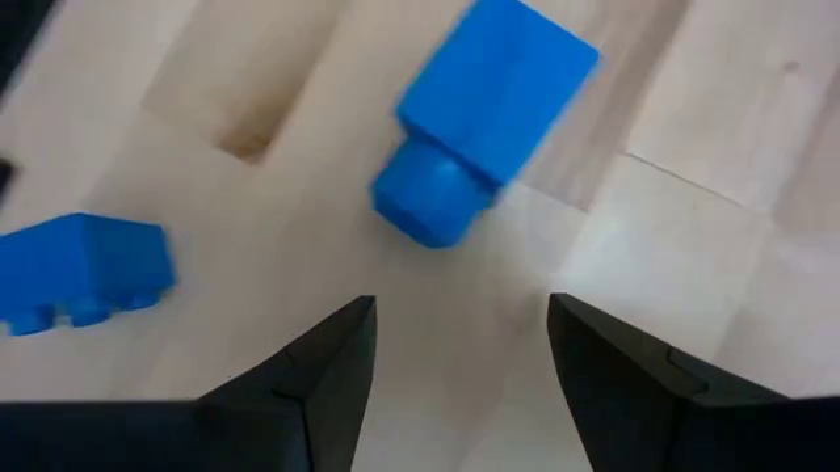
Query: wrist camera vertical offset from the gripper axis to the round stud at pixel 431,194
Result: 3.0 cm up
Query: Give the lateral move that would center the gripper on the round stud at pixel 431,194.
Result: 0.9 cm left
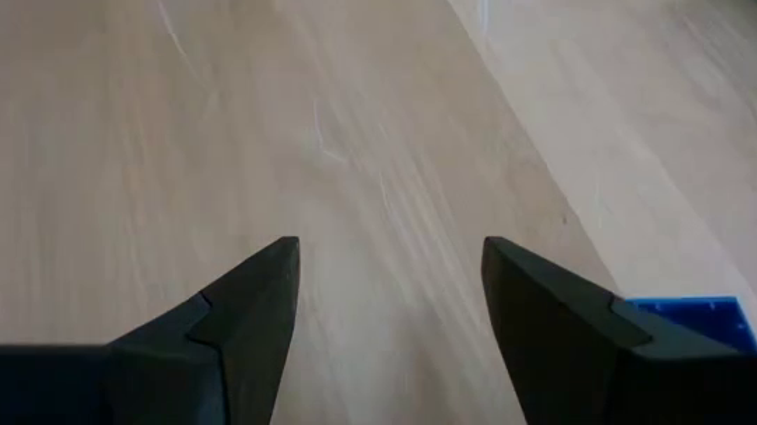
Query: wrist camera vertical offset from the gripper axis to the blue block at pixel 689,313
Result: 2.0 cm down
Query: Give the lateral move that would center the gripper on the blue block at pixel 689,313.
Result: 7.9 cm right
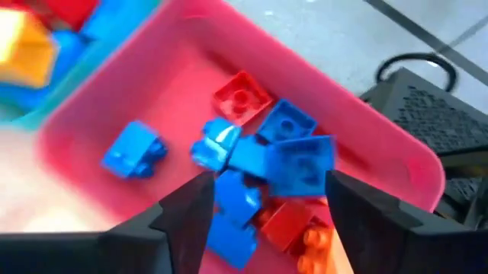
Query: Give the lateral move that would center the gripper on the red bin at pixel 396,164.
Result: 8.4 cm right
